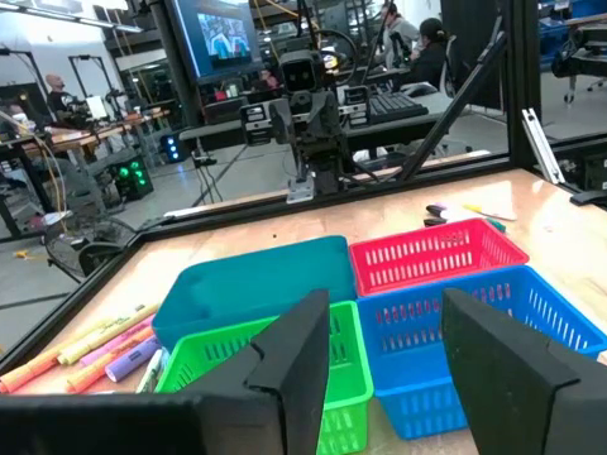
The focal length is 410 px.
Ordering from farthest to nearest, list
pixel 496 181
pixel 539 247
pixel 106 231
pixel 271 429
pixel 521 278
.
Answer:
1. pixel 106 231
2. pixel 496 181
3. pixel 539 247
4. pixel 521 278
5. pixel 271 429

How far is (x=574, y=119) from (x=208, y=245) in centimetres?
362.3

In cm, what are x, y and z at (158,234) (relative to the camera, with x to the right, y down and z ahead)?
(-26.6, 1.3, 78.9)

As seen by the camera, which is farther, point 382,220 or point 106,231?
point 106,231

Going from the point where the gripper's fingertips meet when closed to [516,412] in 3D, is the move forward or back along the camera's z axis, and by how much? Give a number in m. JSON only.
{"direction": "back", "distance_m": 0.043}

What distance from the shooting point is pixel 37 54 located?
160.15 inches

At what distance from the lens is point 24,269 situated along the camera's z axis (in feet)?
11.177

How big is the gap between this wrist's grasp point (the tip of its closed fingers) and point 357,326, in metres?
0.198

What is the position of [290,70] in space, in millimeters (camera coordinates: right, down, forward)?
(-17, -217, 571)

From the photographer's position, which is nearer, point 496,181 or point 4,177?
point 496,181

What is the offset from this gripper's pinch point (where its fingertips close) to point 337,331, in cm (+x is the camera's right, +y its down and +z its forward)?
(0.8, 6.9, 24.0)

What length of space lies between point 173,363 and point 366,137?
0.833 metres

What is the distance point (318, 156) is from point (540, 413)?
715mm

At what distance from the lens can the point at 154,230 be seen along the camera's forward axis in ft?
2.599

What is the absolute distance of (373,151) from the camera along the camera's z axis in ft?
3.587

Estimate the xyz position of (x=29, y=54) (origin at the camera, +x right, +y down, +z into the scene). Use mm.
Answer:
(-2408, -1529, 3863)

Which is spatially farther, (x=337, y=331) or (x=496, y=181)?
(x=496, y=181)

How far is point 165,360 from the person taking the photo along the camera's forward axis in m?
0.392

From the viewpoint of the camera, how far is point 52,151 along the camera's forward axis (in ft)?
12.052

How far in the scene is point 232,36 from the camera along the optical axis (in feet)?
4.111

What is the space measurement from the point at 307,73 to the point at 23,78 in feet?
13.980

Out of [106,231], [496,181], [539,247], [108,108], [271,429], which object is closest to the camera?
[271,429]

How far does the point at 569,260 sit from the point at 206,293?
0.402m

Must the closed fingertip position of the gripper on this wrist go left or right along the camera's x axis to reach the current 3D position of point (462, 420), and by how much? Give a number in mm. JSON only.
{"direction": "right", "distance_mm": 85}

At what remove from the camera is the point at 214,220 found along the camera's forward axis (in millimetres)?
781

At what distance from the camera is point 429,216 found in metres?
0.611

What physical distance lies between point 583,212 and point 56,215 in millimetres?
4016
